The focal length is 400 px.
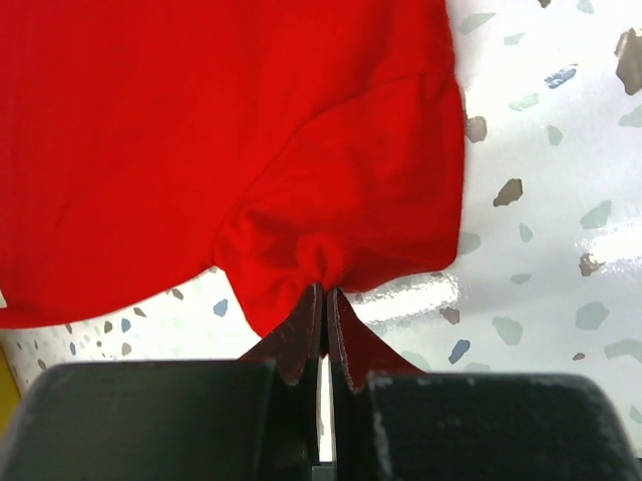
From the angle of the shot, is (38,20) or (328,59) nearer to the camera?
(328,59)

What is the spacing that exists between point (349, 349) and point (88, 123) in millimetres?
343

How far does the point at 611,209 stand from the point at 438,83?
0.090 m

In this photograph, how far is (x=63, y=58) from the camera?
1.071ft

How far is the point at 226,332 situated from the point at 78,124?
0.224 m

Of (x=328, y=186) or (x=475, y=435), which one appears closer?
(x=475, y=435)

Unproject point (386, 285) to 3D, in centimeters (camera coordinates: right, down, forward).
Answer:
(3.2, 2.1, 21.7)

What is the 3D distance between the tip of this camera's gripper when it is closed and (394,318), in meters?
0.082

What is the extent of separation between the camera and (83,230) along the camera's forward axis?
1.187 ft

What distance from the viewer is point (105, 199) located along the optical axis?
0.335m

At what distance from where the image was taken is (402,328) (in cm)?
21.8

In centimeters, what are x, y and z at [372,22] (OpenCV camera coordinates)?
(2.0, -10.5, 18.4)

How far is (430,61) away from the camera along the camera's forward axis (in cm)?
17.8

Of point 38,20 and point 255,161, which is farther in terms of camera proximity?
point 38,20

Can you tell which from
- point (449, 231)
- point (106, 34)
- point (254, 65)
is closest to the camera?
point (449, 231)

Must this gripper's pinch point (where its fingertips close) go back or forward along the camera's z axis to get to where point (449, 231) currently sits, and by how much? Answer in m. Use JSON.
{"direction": "forward", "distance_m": 0.041}

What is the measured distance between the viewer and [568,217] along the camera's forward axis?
166mm

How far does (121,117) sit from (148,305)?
6.10 inches

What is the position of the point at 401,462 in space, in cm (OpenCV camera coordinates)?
(0.5, 1.6, 2.9)

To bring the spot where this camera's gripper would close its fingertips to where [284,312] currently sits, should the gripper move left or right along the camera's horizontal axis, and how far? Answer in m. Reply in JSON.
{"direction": "left", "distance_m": 0.025}

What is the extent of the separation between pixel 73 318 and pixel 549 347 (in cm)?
42.5

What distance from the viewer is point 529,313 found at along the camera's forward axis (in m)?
0.182

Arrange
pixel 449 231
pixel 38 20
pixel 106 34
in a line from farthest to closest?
pixel 38 20 > pixel 106 34 > pixel 449 231

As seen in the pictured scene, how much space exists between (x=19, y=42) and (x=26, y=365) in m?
0.393

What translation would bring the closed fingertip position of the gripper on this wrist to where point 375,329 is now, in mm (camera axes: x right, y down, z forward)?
(28, 29, 78)

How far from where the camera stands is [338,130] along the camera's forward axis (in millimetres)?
205

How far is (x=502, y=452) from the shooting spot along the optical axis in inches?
1.15
